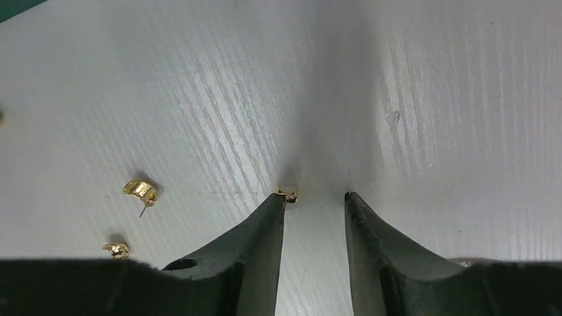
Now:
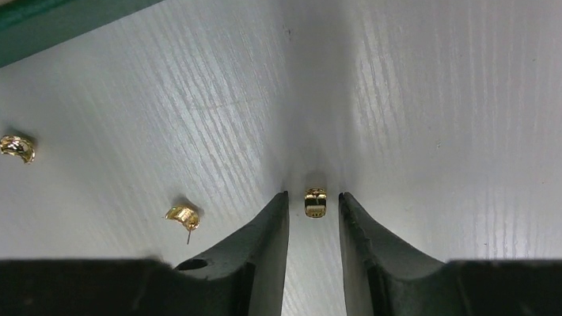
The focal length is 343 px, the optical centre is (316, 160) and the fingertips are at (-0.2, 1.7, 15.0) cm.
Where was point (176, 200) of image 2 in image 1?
[136, 175]
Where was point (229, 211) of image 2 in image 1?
[189, 189]
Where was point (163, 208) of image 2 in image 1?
[123, 183]
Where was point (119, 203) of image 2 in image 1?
[82, 179]
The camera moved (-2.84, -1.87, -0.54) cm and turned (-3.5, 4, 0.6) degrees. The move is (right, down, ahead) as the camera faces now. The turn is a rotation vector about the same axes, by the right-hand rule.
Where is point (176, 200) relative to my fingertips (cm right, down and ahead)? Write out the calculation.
Same point in image 1: (136, 175)
Lens distortion: small
Corrected for the turn = (136, 175) rotated by (3.5, -4, -0.6) degrees = (105, 156)
Parallax in x = 105 - 176 = -71 px
Pixels from centre = 105 - 316 = -211 px
Depth = (focal length × move right - pixels from centre × move ahead) / parallax = (343 × (-2.84) - (-211) × (-0.54)) / (-71) = (-974.12 - 113.94) / (-71) = -1088.06 / (-71) = 15.3 cm
Right of the camera = (x - centre x) × depth / focal length = (176 - 316) × 15.3 / 343 = -6.2 cm
Down from the camera = (y - centre y) × depth / focal length = (200 - 160) × 15.3 / 343 = 1.8 cm
Offset = (right, down, depth) - fingertips = (-6.2, 1.8, 15.3) - (-0.2, 1.7, 15.0) = (-6.0, 0.1, 0.3) cm
Between the fingers? no
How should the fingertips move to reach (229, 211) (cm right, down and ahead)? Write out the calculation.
Same point in image 1: (189, 189)
Lens distortion: small
Corrected for the turn = (189, 189) rotated by (3.5, -4, -0.6) degrees = (162, 170)
Parallax in x = 162 - 229 = -67 px
Pixels from centre = 162 - 316 = -154 px
Depth = (focal length × move right - pixels from centre × move ahead) / parallax = (343 × (-2.84) - (-154) × (-0.54)) / (-67) = (-974.12 - 83.16) / (-67) = -1057.28 / (-67) = 15.8 cm
Right of the camera = (x - centre x) × depth / focal length = (229 - 316) × 15.8 / 343 = -4.0 cm
Down from the camera = (y - centre y) × depth / focal length = (211 - 160) × 15.8 / 343 = 2.3 cm
Offset = (right, down, depth) - fingertips = (-4.0, 2.3, 15.8) - (-0.2, 1.7, 15.0) = (-3.8, 0.6, 0.8) cm
Between the fingers? maybe
